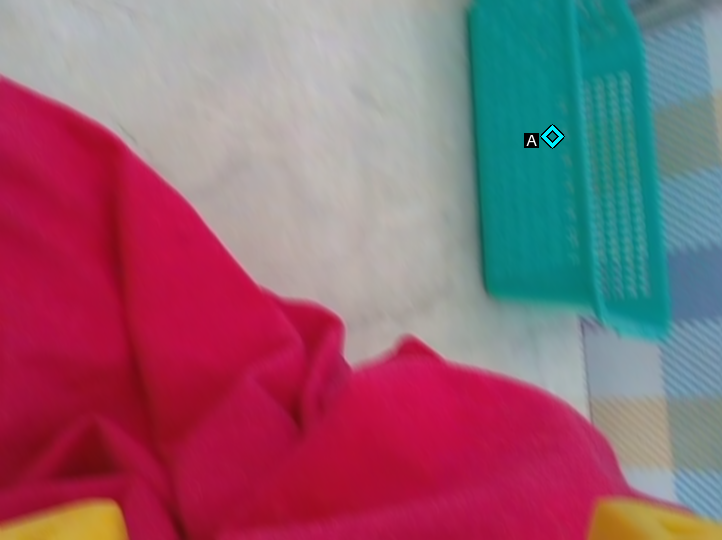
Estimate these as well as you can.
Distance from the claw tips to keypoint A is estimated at 42.5 cm.
